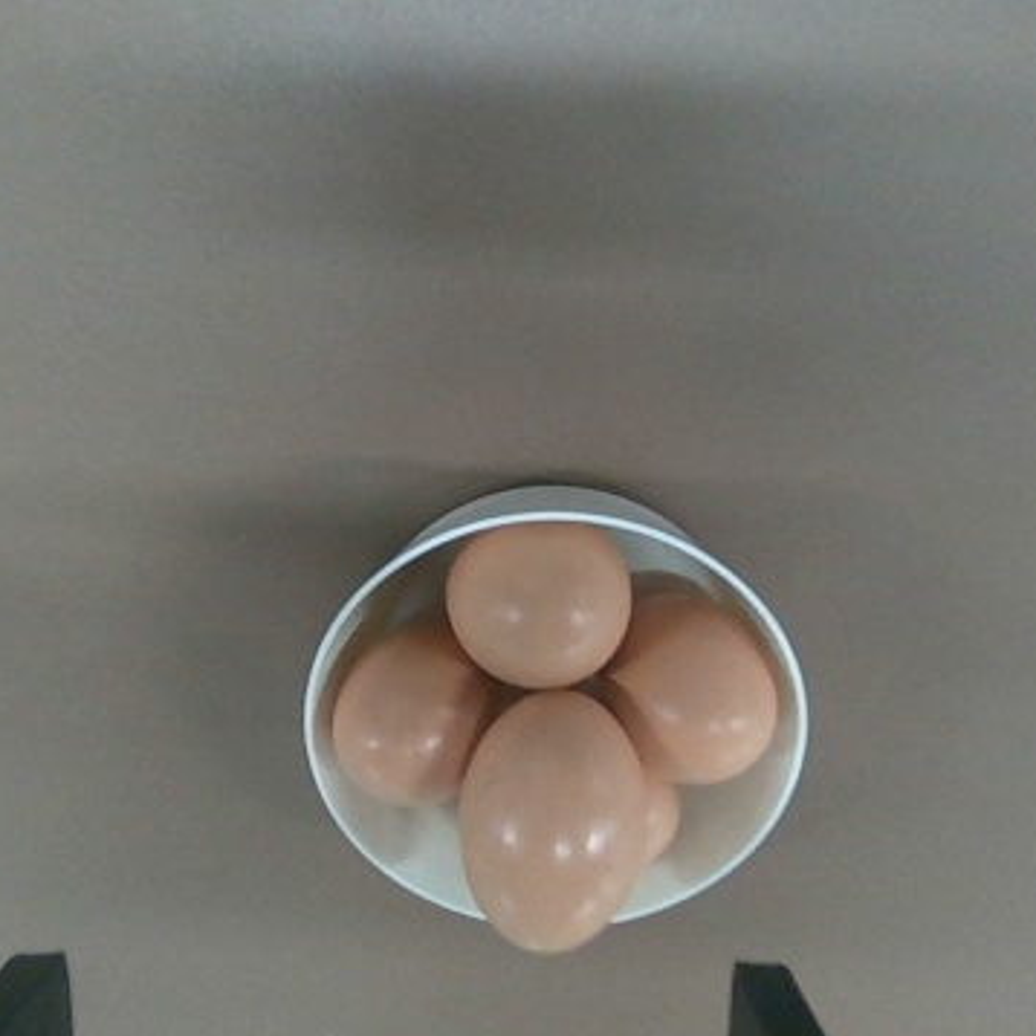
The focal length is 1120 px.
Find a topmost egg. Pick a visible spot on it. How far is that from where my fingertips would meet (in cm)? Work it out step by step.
Where the fingertips would meet: pixel (411, 988), depth ≈ 16.4 cm
Topmost egg: pixel (554, 814), depth ≈ 24.1 cm
Ahead = object depth - fingertip depth = 24.1 - 16.4 = 7.7 cm
Right of the fingertips ≈ 2.6 cm
Down from the fingertips ≈ -0.9 cm
Distance = √(ahead² + right² + down²) = √(7.7² + 2.6² + (-0.9)²) = 8.2 cm
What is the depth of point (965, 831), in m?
0.328
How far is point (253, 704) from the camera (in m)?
0.317
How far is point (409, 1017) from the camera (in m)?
0.369
